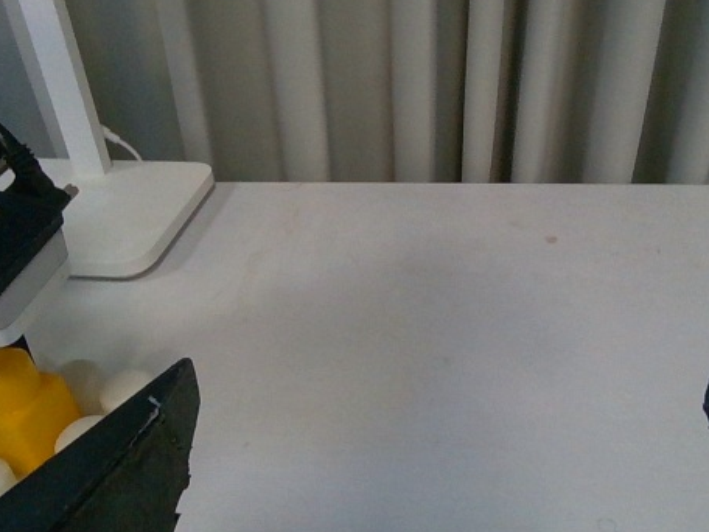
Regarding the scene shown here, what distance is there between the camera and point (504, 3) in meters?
0.491

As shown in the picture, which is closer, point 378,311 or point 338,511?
point 338,511

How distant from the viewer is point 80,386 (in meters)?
0.315

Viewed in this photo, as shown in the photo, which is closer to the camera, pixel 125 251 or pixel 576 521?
pixel 576 521

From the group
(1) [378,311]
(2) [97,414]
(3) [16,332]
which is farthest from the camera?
(1) [378,311]

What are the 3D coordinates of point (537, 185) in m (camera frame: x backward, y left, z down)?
(-0.528, -0.159, -0.070)

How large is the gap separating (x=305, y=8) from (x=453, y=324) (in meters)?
0.295

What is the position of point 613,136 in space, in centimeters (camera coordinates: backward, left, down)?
(-51.8, -22.4, -11.2)

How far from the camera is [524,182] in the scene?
0.556 metres

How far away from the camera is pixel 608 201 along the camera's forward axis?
1.630 ft

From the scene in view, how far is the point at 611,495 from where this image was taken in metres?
0.274

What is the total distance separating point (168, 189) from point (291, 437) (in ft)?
0.904

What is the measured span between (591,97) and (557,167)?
0.071 m

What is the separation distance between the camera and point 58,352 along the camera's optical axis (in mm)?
380

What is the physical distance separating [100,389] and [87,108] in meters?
0.274

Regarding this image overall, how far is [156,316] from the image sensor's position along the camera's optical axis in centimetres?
40.6

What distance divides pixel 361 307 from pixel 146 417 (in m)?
0.317

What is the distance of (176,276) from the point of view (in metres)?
0.442

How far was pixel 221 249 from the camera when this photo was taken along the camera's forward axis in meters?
0.468

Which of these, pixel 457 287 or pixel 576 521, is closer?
pixel 576 521

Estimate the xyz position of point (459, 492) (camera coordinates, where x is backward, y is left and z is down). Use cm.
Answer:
(-28.2, -4.8, 10.2)

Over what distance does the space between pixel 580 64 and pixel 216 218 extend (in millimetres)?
337

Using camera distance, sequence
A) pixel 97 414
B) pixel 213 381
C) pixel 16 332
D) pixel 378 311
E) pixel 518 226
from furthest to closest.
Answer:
pixel 518 226 → pixel 378 311 → pixel 213 381 → pixel 97 414 → pixel 16 332
